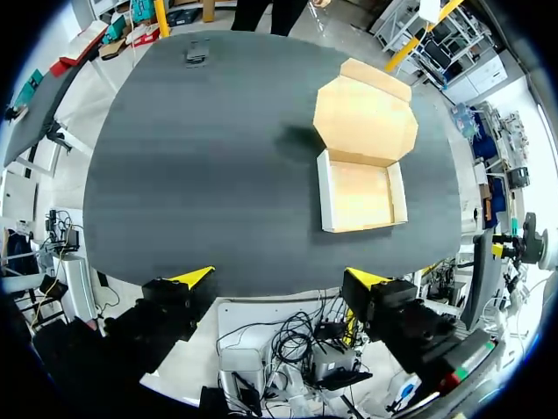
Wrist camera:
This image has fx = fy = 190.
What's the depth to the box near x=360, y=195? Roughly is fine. Roughly 36 cm.
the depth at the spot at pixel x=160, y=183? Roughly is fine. Roughly 28 cm.
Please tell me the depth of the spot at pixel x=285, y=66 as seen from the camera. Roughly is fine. Roughly 37 cm.
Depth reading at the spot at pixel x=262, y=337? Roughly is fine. Roughly 89 cm.
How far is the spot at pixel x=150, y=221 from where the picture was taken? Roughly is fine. Roughly 27 cm.
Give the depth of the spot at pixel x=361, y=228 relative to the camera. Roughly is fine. Roughly 31 cm.
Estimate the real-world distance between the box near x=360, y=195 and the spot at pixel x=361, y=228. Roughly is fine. Roughly 8 cm.
